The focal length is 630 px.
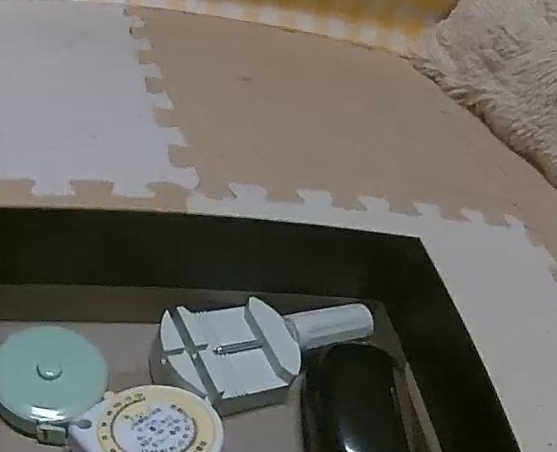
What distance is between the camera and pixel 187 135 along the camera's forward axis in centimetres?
43.0

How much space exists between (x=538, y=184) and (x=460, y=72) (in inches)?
5.81

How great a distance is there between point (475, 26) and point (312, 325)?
477mm

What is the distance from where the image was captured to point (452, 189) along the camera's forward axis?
50.1 centimetres

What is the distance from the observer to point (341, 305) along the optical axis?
31.7cm

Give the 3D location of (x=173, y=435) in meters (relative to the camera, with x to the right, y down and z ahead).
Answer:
(-0.038, 0.077, 0.222)

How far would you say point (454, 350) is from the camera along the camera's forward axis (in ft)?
0.866

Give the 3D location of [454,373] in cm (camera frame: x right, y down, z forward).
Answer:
(7.8, 6.1, 26.2)

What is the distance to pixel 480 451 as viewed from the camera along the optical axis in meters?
0.238

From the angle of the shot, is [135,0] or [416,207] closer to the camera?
[416,207]

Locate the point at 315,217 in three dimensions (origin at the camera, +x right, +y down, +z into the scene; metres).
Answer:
(0.024, -0.005, 0.405)

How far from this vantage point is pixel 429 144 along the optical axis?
54.8 centimetres

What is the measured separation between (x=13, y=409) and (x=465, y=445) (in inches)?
7.31

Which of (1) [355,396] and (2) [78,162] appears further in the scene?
(2) [78,162]

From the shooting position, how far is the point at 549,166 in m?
0.584

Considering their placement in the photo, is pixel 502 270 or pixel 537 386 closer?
pixel 537 386

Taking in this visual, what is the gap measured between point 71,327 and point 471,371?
177 mm

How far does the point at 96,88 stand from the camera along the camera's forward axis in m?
0.444

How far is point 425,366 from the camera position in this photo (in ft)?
0.920

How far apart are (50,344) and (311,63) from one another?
427 mm

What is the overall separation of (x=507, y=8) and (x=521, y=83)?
8.5 centimetres

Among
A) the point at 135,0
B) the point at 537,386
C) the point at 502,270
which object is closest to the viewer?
the point at 537,386

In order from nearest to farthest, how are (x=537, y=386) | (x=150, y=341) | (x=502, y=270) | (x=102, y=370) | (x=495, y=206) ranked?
(x=102, y=370) → (x=150, y=341) → (x=537, y=386) → (x=502, y=270) → (x=495, y=206)
